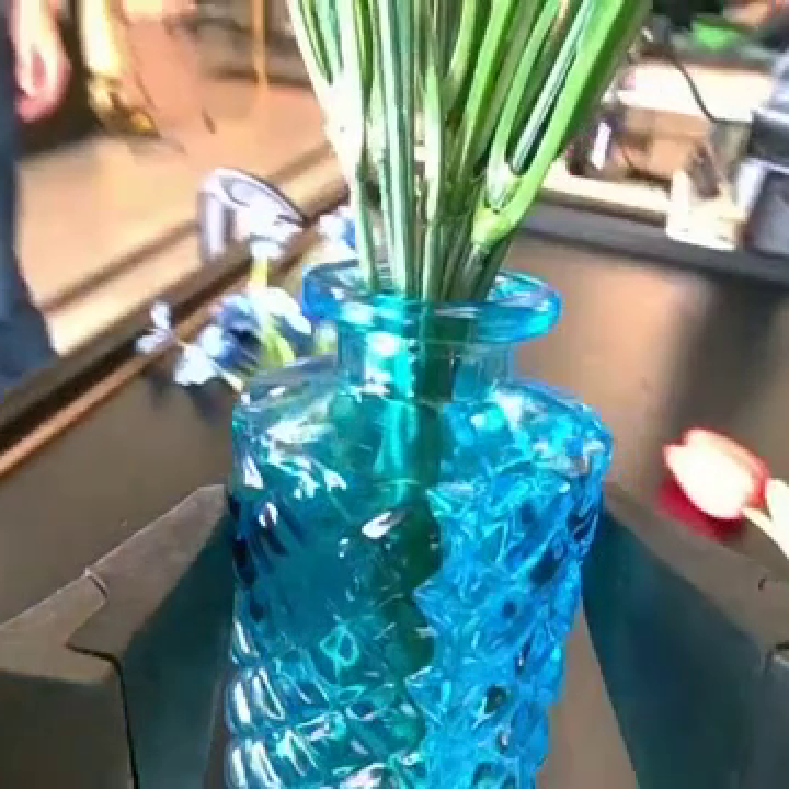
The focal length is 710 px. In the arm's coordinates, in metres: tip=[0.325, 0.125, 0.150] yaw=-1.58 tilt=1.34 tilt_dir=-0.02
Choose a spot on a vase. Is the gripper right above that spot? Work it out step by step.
Vase: at (402, 592)
Where the gripper would land: (408, 524)
Error right in the image ≈ -0.003 m
Error up in the image ≈ -0.023 m
Image right, in the arm's axes = (cos(yaw), sin(yaw)) = (cos(-1.58), sin(-1.58)) = (-0.009, -1.000)
Image up, in the arm's axes = (-sin(yaw), cos(yaw)) = (1.000, -0.009)
Move = error right * image right + error up * image up = -0.003 * (-0.009, -1.000) + (-0.023) * (1.000, -0.009) = (-0.023, 0.003) m
Goal = tip + move = (0.325, 0.125) + (-0.023, 0.003) = (0.302, 0.128) m
Length of the move = sqrt((-0.023)^2 + 0.003^2) = 0.023 m
Lined up (within 0.02 m)? 0.023 >= 0.02, so no
